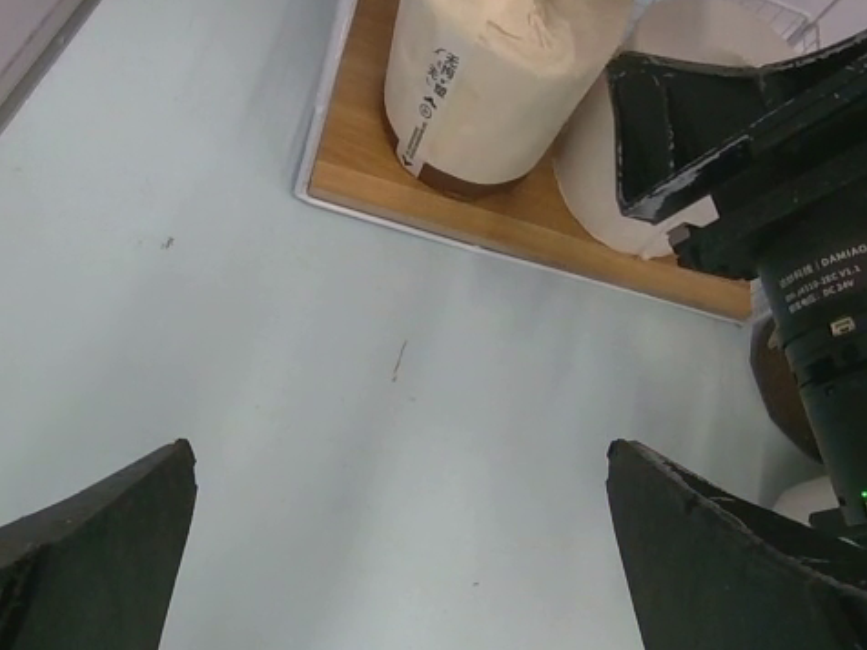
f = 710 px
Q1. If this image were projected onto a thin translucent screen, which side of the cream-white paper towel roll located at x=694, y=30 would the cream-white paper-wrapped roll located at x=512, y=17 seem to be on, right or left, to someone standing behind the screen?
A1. right

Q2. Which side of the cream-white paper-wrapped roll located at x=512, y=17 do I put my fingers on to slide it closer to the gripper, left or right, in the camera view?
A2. right

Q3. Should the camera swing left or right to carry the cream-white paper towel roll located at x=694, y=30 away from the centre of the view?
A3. left

